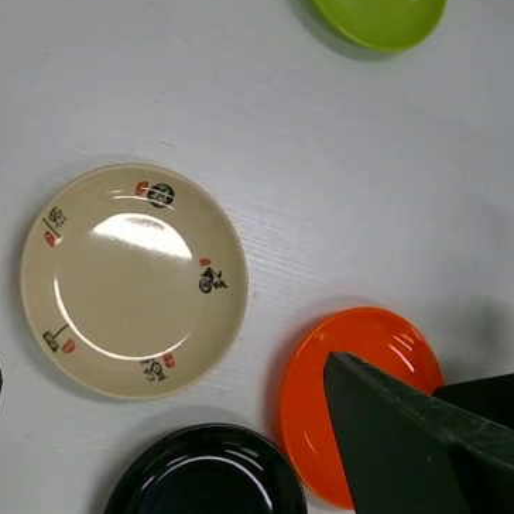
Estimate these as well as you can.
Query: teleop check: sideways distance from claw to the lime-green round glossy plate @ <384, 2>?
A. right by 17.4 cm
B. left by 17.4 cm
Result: A. right by 17.4 cm
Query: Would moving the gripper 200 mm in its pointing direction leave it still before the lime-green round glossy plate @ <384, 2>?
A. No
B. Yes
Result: B. Yes
